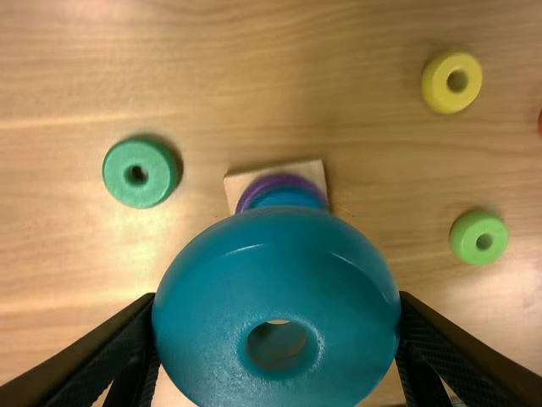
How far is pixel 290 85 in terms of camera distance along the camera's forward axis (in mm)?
275

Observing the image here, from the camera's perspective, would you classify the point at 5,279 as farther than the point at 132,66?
Yes

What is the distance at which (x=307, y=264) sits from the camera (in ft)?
0.226

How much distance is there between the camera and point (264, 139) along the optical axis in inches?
11.22

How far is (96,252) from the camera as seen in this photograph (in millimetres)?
299

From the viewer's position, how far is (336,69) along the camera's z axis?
274 mm

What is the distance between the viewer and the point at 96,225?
29.2 centimetres

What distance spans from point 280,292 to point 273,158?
8.97 inches

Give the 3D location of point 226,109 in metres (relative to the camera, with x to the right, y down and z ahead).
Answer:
(-0.039, -0.076, 0.275)

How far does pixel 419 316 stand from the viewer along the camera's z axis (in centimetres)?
7.2

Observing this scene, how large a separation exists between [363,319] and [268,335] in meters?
0.026

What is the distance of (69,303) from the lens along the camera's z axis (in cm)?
31.0

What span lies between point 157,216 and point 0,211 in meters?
0.131

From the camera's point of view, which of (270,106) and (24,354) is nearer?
(270,106)

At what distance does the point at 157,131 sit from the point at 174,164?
0.107 ft

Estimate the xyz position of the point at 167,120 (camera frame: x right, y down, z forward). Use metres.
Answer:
(-0.088, -0.067, 0.273)

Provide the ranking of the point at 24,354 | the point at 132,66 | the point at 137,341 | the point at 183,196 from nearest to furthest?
the point at 137,341 → the point at 132,66 → the point at 183,196 → the point at 24,354

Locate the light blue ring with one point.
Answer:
(279, 254)
